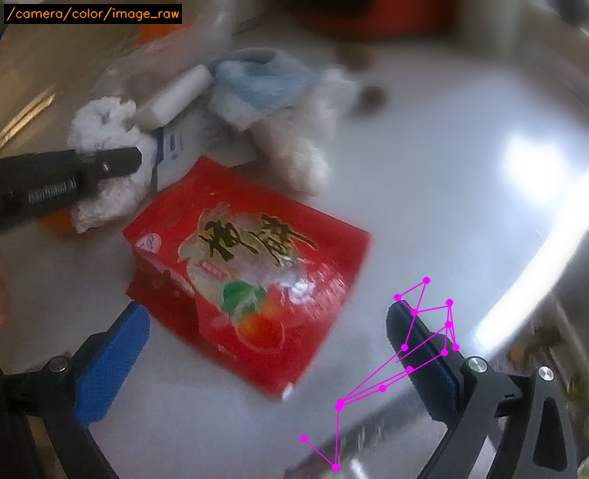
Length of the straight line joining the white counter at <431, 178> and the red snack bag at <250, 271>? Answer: 0.127 m
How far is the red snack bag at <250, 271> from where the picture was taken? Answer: 0.133 m
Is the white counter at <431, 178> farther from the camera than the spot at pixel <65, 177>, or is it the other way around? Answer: The white counter at <431, 178>
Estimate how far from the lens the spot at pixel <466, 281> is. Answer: 0.132 m
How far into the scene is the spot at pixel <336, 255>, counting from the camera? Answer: 0.140 m
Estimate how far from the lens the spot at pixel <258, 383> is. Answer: 0.122 m
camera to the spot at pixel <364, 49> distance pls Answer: 0.222 m
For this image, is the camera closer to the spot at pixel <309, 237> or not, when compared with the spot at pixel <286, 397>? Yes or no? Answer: No
